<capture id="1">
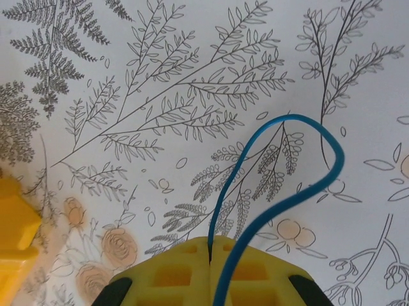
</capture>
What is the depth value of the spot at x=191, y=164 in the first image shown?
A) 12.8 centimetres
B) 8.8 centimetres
A)
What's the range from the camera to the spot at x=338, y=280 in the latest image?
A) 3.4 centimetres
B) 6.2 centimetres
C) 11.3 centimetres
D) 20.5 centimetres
C)
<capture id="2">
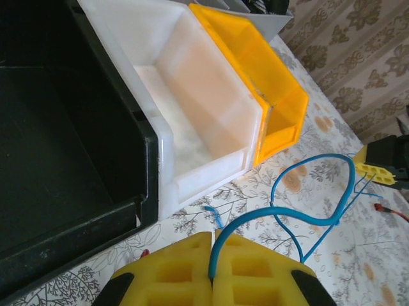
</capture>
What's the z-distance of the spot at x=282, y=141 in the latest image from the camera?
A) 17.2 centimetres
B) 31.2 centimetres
B)
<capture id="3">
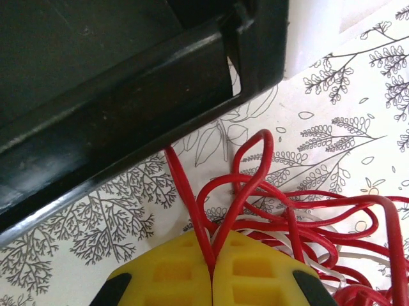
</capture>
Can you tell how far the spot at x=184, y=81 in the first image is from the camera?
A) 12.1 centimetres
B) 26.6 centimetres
A)
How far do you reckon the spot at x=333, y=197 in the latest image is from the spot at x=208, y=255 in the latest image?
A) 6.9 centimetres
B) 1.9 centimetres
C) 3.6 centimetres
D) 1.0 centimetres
A)
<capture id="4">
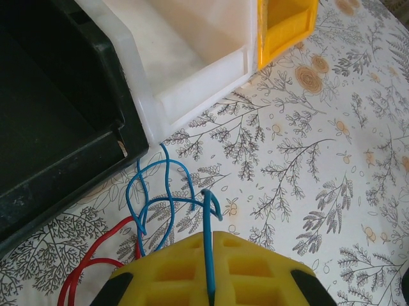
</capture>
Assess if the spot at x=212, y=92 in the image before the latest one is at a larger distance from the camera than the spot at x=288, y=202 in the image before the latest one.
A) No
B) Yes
A)
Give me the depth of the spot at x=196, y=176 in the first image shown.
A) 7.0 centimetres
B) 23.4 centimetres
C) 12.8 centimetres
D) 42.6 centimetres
C)
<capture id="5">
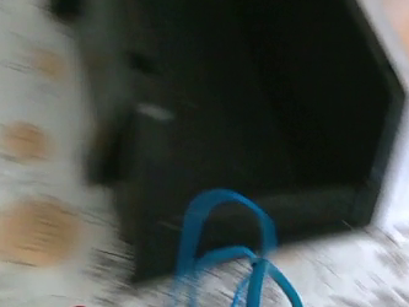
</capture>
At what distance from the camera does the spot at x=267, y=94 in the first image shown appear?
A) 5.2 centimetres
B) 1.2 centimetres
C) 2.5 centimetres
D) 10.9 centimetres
D)
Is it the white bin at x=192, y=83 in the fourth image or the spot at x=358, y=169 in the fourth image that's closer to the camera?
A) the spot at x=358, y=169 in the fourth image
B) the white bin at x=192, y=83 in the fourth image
B)
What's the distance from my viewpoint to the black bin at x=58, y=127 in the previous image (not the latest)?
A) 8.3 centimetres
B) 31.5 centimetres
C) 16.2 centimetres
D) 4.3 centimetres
C)
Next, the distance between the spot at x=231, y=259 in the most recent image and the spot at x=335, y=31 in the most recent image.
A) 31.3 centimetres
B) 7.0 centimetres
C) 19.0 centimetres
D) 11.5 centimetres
D)
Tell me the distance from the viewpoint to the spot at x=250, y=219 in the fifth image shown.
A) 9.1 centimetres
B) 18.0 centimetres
B)
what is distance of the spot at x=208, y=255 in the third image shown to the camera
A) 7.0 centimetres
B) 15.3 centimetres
A)
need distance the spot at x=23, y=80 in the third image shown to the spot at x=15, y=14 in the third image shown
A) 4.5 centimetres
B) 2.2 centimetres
B)
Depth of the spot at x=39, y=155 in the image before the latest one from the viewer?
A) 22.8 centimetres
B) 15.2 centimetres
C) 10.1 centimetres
B)
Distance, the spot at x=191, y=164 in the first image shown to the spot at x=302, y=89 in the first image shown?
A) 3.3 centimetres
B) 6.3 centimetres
B)
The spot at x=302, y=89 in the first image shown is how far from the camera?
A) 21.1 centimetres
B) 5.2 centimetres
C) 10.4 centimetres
C)
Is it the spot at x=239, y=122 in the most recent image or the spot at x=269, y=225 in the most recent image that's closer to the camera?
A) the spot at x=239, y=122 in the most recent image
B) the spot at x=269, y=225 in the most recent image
B)
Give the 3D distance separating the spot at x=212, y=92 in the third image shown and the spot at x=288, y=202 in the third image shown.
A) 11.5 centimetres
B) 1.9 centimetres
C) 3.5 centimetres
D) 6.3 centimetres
D)
